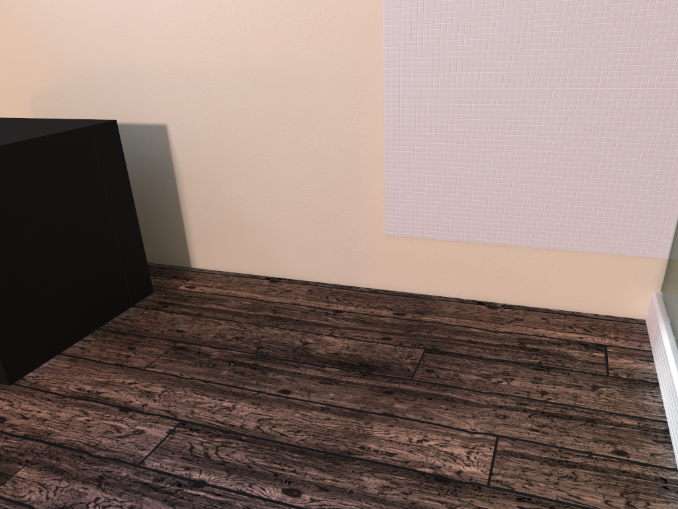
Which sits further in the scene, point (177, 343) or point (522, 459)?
point (177, 343)

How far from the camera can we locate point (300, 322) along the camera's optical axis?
2349 mm

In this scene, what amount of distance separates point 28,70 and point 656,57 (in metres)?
2.64

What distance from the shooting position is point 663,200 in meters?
2.05

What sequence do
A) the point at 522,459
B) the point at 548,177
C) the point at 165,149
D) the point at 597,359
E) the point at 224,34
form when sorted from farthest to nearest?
1. the point at 165,149
2. the point at 224,34
3. the point at 548,177
4. the point at 597,359
5. the point at 522,459

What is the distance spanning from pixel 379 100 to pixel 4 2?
1801 mm

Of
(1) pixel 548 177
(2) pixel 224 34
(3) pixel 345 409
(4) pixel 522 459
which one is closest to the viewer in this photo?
(4) pixel 522 459

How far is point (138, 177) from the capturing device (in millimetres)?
2799

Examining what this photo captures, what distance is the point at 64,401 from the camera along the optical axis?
6.25 feet

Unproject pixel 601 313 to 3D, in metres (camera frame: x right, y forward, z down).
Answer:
(1.04, 2.32, 0.14)

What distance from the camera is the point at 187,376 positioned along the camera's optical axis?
2013 millimetres

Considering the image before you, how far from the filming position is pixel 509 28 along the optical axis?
200 centimetres

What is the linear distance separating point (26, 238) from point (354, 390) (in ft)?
3.98

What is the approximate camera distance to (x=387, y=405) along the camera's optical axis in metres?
1.82

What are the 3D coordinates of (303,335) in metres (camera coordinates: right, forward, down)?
(-0.14, 2.26, 0.22)

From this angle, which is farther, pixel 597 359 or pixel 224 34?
pixel 224 34

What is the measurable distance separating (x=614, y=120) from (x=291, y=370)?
140 cm

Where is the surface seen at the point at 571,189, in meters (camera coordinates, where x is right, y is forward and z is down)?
(0.85, 2.14, -0.32)

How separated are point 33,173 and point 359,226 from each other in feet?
4.09

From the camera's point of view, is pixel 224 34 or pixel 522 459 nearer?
pixel 522 459

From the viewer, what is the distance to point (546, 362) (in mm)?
2016

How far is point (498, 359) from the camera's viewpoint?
2.04 metres

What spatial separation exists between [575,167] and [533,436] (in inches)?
39.2
